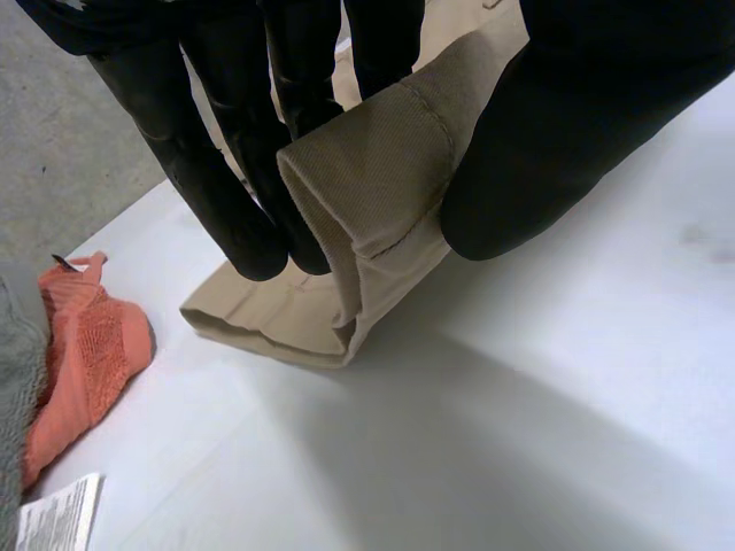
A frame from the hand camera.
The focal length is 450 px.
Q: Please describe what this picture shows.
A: A black robotic hand or gripper grasps the stitched edge of a beige fabric item above a white surface, with coral and grey cloths and a printed paper label at the left.
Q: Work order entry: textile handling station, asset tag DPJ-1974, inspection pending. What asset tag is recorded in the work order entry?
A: DPJ-1974
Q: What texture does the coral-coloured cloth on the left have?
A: It has a looped, terry-like texture with a smoother band near its edge.
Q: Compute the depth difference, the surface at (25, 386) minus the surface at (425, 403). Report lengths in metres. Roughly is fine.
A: 0.09m.
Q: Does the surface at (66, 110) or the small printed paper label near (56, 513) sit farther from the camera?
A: The surface at (66, 110).
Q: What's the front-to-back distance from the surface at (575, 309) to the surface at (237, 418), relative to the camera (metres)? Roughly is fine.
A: 0.04m.
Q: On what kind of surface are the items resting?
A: A smooth white surface
